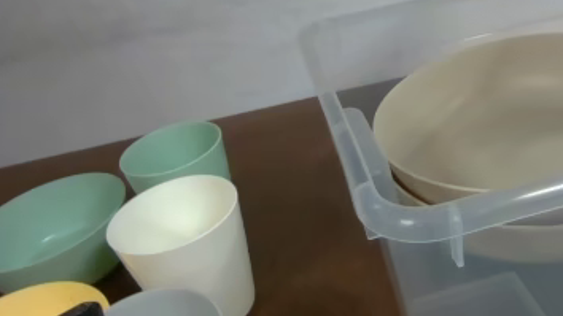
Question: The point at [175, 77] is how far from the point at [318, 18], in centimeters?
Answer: Best guess: 17.9 cm.

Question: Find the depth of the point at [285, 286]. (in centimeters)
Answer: The camera is 36.6 cm from the point at [285, 286].

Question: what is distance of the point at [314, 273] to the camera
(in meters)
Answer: 0.369 m from the camera.

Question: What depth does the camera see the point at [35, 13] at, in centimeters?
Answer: 58.6 cm or so.

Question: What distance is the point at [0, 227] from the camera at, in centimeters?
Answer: It's 46.0 cm away.

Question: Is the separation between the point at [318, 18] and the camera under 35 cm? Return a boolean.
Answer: False

